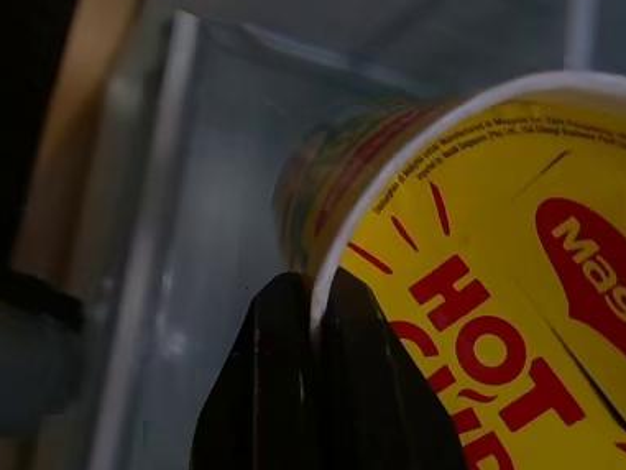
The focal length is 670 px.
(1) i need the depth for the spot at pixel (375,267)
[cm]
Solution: 13.0 cm.
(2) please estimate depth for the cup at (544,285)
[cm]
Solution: 13.2 cm.
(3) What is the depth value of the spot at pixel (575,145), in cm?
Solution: 12.0 cm.
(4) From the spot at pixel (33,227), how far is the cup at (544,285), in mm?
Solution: 645 mm.
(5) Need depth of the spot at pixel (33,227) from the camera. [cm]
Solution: 68.1 cm.
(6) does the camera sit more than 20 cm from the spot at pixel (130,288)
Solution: Yep.
